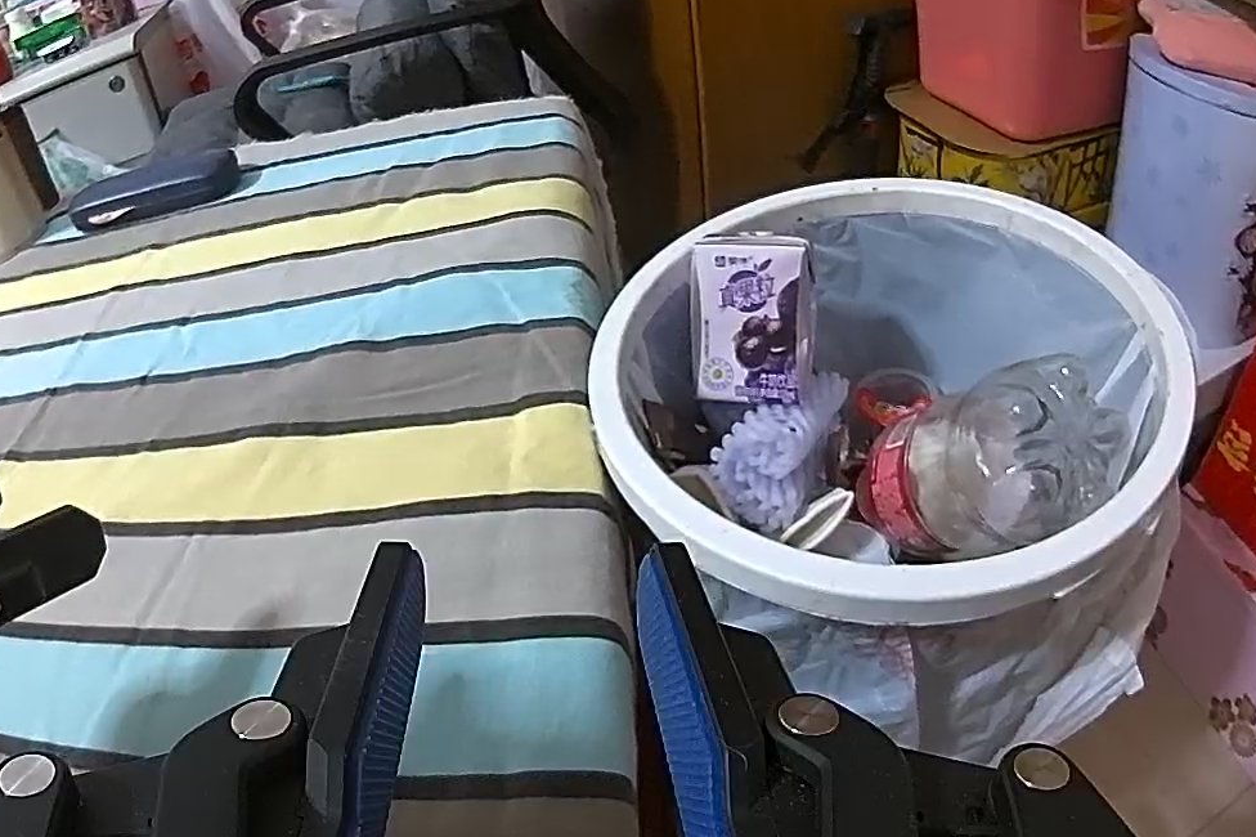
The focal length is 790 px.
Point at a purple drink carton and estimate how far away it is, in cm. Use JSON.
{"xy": [753, 318], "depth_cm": 32.5}
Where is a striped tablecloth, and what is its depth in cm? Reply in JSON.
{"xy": [282, 357], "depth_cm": 36.7}
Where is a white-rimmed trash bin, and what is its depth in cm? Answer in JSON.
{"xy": [902, 608], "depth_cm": 19.2}
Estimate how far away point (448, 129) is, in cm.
55.7
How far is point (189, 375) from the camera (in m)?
0.37
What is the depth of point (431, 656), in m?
0.23
